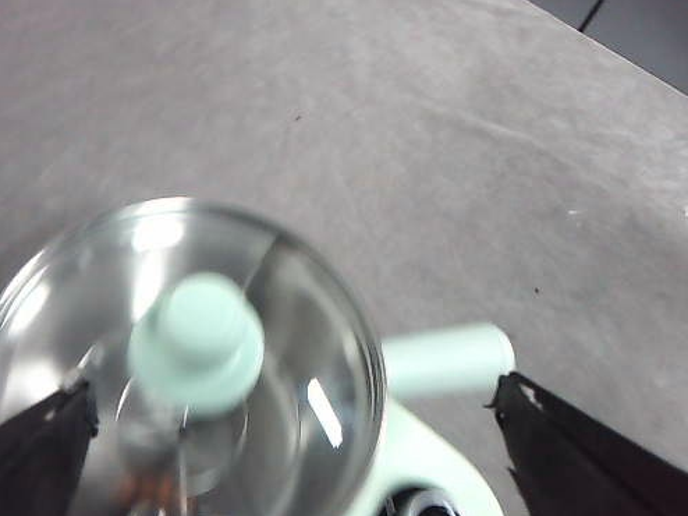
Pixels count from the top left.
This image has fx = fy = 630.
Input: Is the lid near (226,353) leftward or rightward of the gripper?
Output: left
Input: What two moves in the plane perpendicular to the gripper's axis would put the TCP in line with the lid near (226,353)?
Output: left by 26 millimeters / down by 43 millimeters
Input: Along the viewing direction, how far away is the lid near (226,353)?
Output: 221 millimeters
